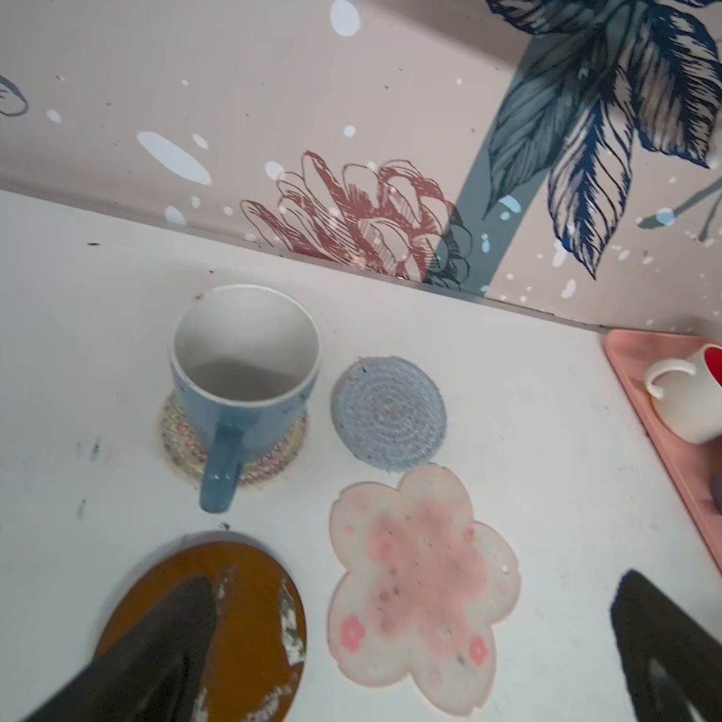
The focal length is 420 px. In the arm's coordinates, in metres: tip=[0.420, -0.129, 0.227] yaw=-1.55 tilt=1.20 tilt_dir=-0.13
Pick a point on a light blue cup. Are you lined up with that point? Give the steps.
Light blue cup: pixel (249, 320)
Going straight down, the gripper lands at: (280, 679)
Gap right in the image ~ -0.063 m
Gap up in the image ~ 0.168 m
Image right, in the arm's axes = (cos(yaw), sin(yaw)) = (cos(-1.55), sin(-1.55)) = (0.021, -1.000)
Image up, in the arm's axes = (-sin(yaw), cos(yaw)) = (1.000, 0.021)
Move = gap right * image right + gap up * image up = -0.063 * (0.021, -1.000) + 0.168 * (1.000, 0.021) = (0.167, 0.067) m
Goal = tip + move = (0.420, -0.129) + (0.167, 0.067) = (0.587, -0.062) m
Length of the move = sqrt(0.167**2 + 0.067**2) = 0.180 m
Lined up (within 0.02 m)? 0.180 >= 0.02, so no
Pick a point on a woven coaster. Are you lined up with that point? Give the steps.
Woven coaster: pixel (386, 400)
Going straight down, the gripper lands at: (280, 679)
Gap right in the image ~ 0.057 m
Gap up in the image ~ 0.193 m
Image right, in the arm's axes = (cos(yaw), sin(yaw)) = (cos(-1.55), sin(-1.55)) = (0.021, -1.000)
Image up, in the arm's axes = (-sin(yaw), cos(yaw)) = (1.000, 0.021)
Move = gap right * image right + gap up * image up = 0.057 * (0.021, -1.000) + 0.193 * (1.000, 0.021) = (0.194, -0.053) m
Goal = tip + move = (0.420, -0.129) + (0.194, -0.053) = (0.614, -0.182) m
Length of the move = sqrt(0.194**2 + (-0.053)**2) = 0.201 m
Lined up (within 0.02 m)? 0.201 >= 0.02, so no
